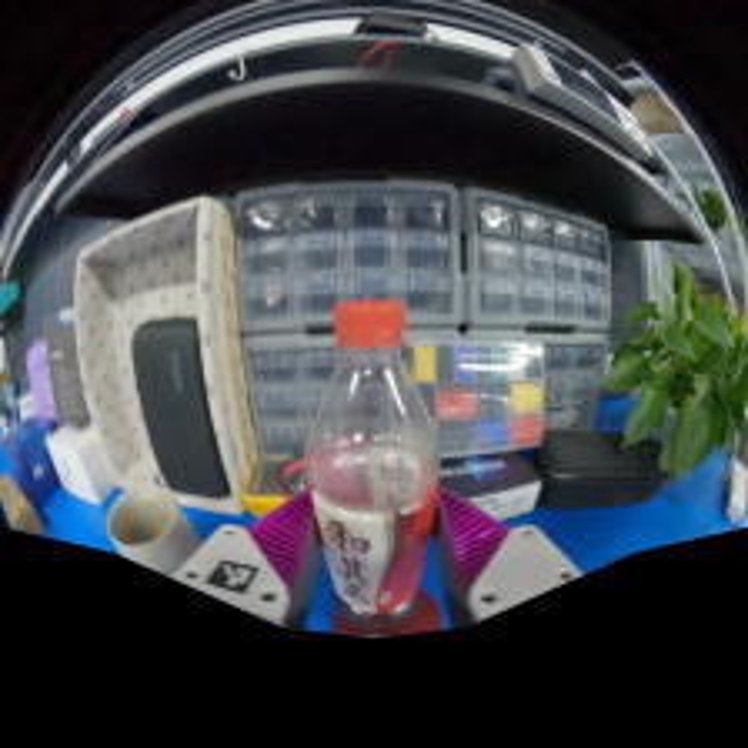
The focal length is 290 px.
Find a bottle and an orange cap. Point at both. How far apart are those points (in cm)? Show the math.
Bottle: pixel (372, 459), depth ≈ 9.2 cm
Orange cap: pixel (355, 322), depth ≈ 9.1 cm
Offset in the image plane ≈ 4.4 cm
Depth offset = 9.2 − 9.1 = 0.1 cm
Total distance = √(offset in the image plane² + depth offset²) = √(4.4² + 0.1²) = 4.4 cm
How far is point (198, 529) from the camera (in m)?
0.222
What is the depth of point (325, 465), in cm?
9.6
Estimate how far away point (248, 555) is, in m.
0.076
